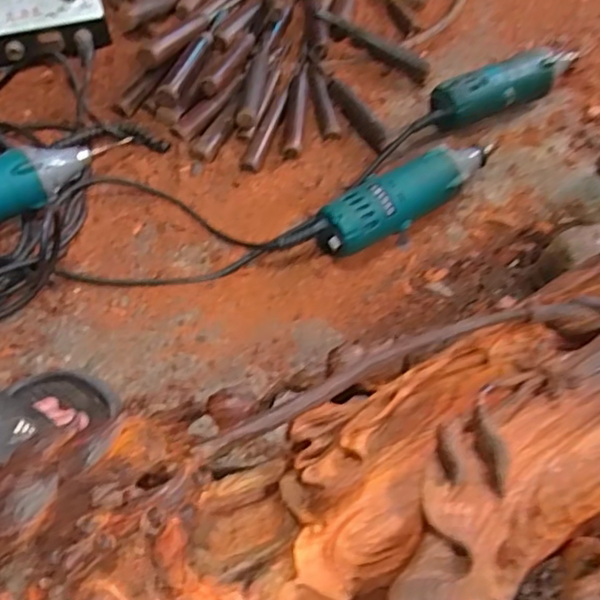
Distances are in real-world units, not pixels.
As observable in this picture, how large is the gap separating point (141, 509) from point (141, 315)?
11.88 inches

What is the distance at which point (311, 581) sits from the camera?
232 millimetres

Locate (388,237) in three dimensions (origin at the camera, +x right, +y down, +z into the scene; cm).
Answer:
(8.4, -6.0, 55.2)

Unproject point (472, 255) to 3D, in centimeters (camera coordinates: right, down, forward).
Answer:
(16.2, -4.1, 54.5)

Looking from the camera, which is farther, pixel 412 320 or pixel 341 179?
pixel 341 179

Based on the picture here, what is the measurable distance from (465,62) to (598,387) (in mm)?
583

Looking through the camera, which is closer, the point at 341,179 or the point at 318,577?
the point at 318,577

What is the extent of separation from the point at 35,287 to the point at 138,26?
368 mm

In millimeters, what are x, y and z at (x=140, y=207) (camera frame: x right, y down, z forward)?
(-155, -90, 566)

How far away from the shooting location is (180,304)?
0.510 m

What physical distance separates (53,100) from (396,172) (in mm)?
380

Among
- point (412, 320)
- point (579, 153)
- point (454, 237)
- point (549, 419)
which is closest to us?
point (549, 419)

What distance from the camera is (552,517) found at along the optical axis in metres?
0.256

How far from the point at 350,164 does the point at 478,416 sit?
1.328 feet

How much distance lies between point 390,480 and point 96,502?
0.124m

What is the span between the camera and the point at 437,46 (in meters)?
0.730

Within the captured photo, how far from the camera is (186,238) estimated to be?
0.546 meters

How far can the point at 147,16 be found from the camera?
69.6 cm

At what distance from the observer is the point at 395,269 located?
1.770ft

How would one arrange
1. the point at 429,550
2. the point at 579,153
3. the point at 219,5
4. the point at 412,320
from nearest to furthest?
the point at 429,550 < the point at 412,320 < the point at 579,153 < the point at 219,5

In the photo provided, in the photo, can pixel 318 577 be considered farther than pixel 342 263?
No

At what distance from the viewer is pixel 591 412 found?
0.851ft

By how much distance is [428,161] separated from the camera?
54.8 centimetres
